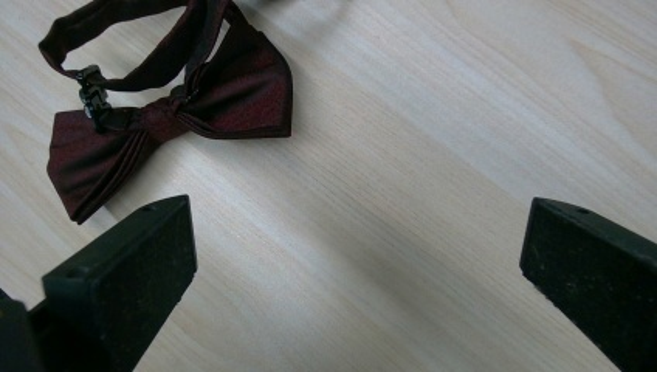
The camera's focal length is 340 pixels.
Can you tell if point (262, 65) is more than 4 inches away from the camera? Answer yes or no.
Yes.
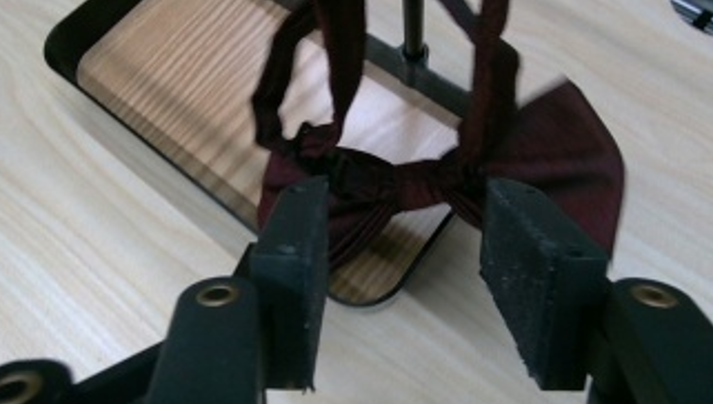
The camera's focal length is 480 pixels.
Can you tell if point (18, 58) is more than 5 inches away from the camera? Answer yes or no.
Yes.
